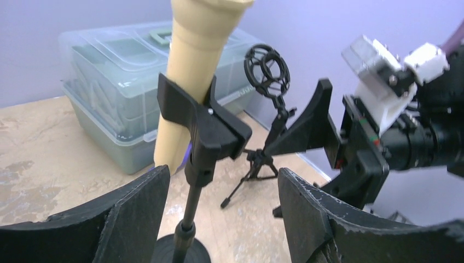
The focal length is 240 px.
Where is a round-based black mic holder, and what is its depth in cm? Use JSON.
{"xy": [263, 57], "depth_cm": 39.2}
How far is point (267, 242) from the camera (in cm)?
43.7
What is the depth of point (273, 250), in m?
0.429
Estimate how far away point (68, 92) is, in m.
0.431
